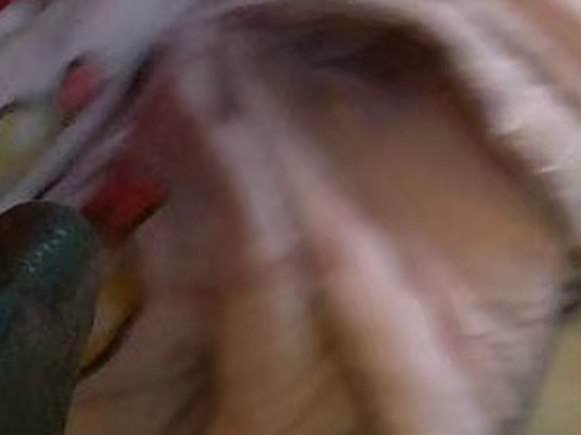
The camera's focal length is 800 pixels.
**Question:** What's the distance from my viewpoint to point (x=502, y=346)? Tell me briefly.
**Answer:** Close to 274 millimeters.

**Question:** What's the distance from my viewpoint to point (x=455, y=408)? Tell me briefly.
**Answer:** Close to 247 millimeters.

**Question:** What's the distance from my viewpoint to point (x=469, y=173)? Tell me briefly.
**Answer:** Close to 299 millimeters.

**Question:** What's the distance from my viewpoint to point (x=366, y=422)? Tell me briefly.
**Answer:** Close to 238 millimeters.

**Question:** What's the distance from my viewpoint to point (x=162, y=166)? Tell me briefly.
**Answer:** Close to 281 millimeters.

